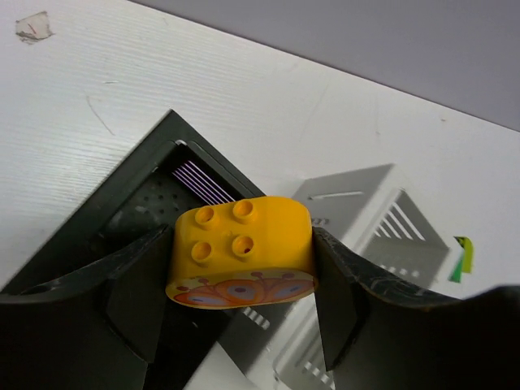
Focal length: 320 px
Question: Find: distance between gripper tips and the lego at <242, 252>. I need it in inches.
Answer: Around 1.3 inches, I'd say.

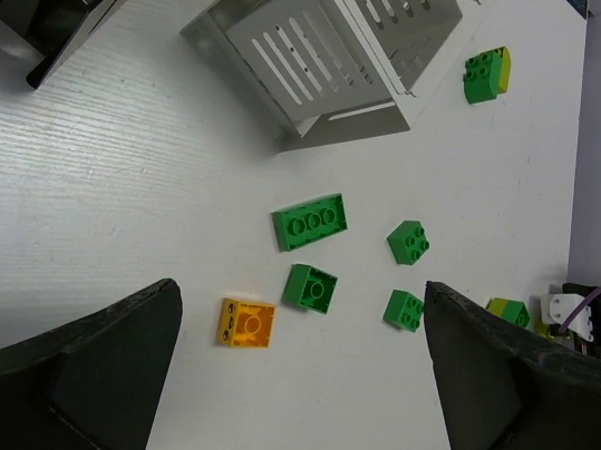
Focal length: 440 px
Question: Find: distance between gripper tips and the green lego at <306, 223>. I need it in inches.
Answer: Around 8.0 inches, I'd say.

